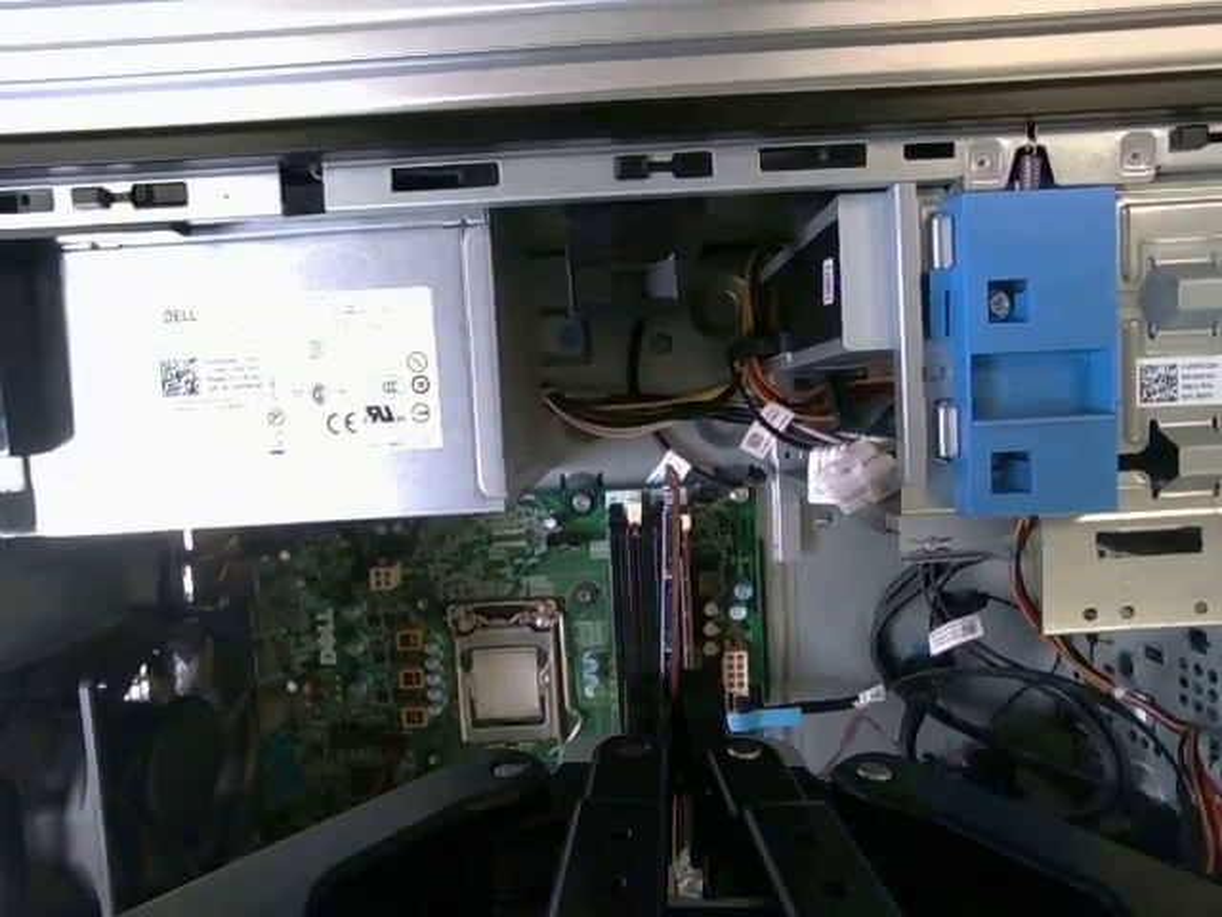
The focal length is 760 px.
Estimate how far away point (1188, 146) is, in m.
0.191
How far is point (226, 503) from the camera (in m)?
0.205
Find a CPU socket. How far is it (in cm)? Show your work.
Pixel: (510, 644)
Opposite edges: (457, 676), (566, 667)
Apparent size = √((566 - 457)² + (676 - 667)²) = 109 px
Real size ≈ 5.0 cm
Depth = focal length × real size / apparent size = 760 × 5.0 / 109 = 34.9 cm
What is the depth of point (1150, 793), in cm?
31.3
